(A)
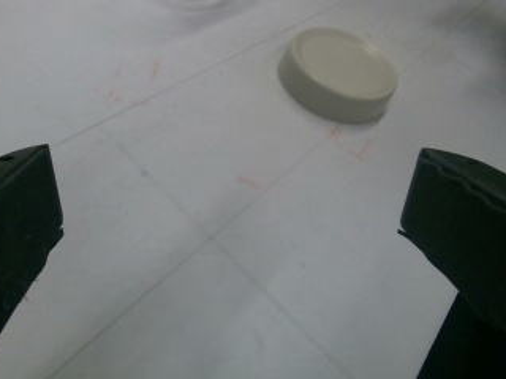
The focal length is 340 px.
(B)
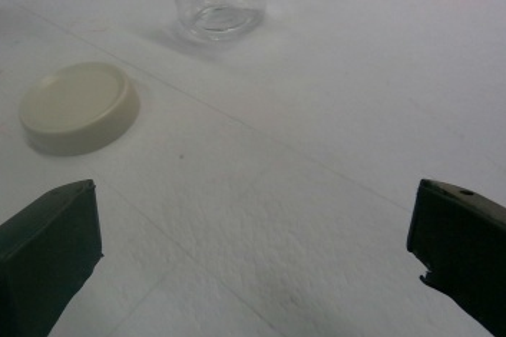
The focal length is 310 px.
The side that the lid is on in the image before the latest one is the right.
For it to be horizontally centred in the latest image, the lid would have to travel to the right.
